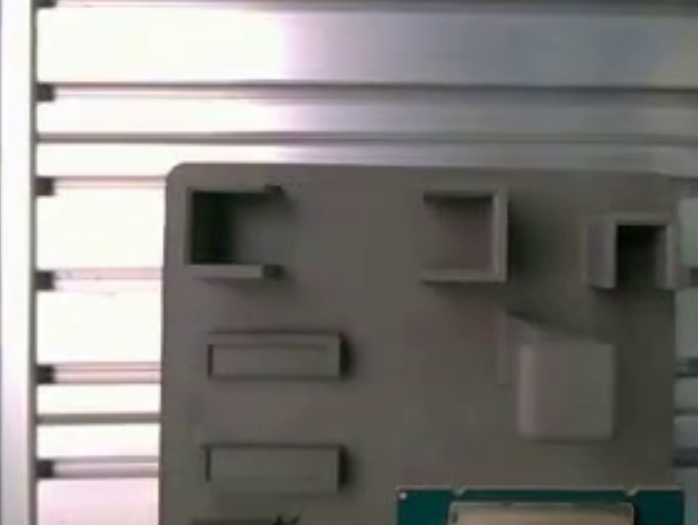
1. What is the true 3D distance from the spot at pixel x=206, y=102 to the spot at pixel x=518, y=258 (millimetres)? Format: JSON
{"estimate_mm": 148}
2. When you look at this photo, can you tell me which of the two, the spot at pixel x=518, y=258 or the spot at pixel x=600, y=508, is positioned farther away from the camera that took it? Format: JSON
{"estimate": "spot at pixel x=518, y=258"}
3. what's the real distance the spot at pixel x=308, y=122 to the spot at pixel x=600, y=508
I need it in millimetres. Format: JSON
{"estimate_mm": 291}
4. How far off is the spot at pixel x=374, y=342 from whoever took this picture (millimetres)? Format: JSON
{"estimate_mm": 417}
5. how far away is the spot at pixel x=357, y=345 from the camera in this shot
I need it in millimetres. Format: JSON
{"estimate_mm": 418}
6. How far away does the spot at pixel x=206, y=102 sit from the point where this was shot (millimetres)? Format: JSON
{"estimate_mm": 427}
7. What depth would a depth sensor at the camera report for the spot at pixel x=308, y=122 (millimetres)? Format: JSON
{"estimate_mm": 425}
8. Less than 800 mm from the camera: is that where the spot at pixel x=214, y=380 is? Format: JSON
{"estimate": true}
